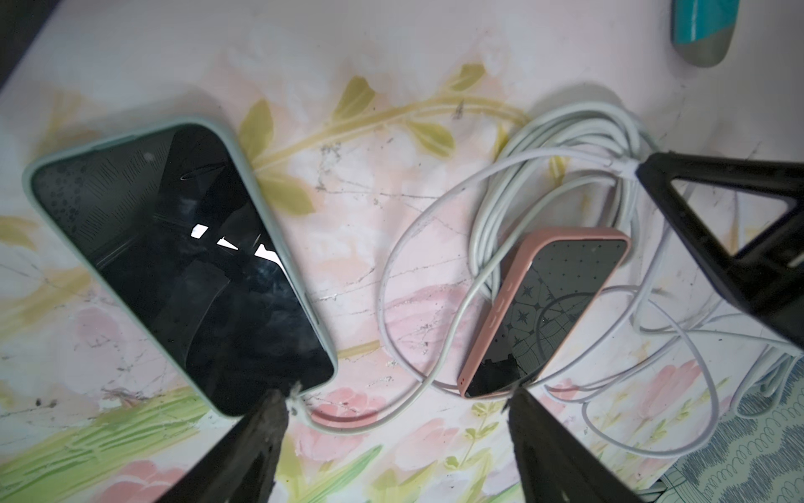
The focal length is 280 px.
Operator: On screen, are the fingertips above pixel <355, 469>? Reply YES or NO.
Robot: YES
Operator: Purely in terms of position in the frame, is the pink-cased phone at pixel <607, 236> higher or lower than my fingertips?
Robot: higher
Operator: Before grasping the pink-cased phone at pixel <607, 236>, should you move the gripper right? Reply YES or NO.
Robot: YES
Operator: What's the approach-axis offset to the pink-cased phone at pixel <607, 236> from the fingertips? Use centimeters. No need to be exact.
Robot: 8 centimeters
